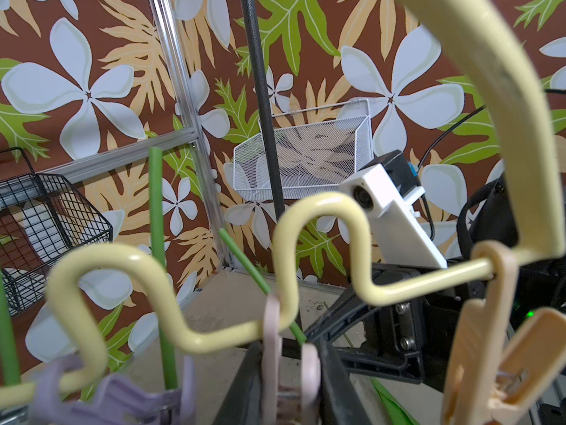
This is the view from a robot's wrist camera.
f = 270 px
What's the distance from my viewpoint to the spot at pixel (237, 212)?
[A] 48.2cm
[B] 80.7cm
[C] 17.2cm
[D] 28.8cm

B

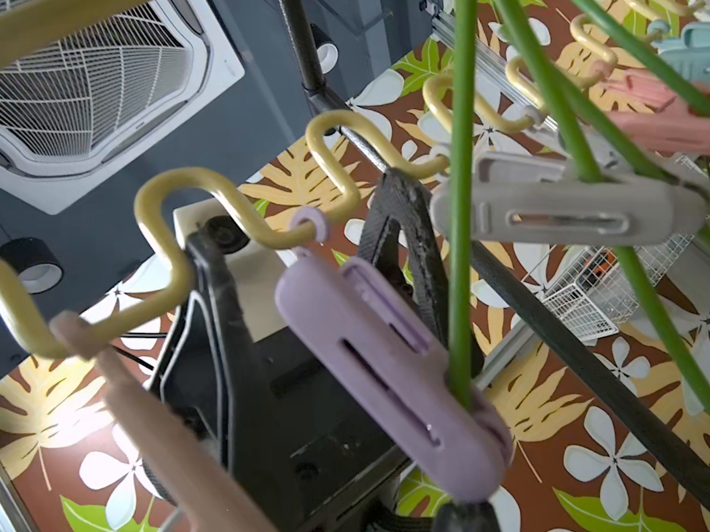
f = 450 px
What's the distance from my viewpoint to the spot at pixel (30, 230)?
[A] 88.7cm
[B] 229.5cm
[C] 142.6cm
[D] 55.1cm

B

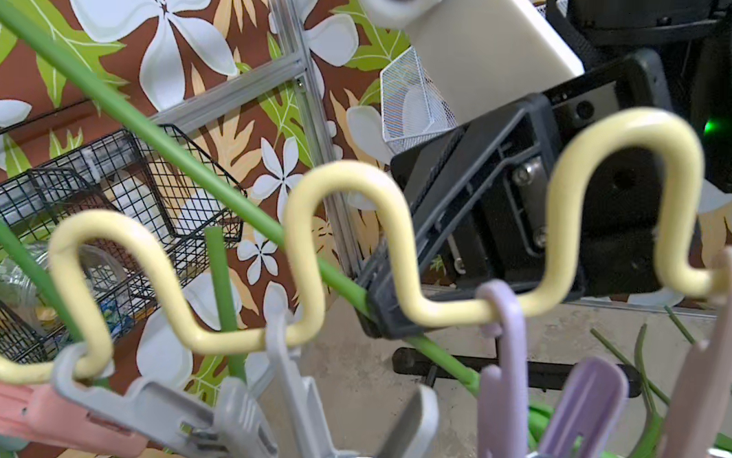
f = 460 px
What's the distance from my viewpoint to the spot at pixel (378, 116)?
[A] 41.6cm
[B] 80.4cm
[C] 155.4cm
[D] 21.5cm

B

